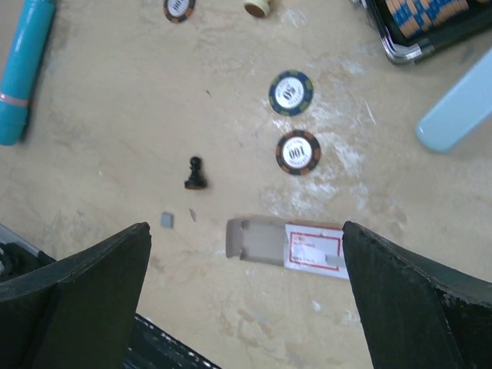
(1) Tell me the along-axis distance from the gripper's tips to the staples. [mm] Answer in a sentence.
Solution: In the pointing direction, the distance still to close between the jaws and the staples is 140 mm.
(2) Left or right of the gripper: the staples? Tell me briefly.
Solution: The staples are positioned to the gripper's left.
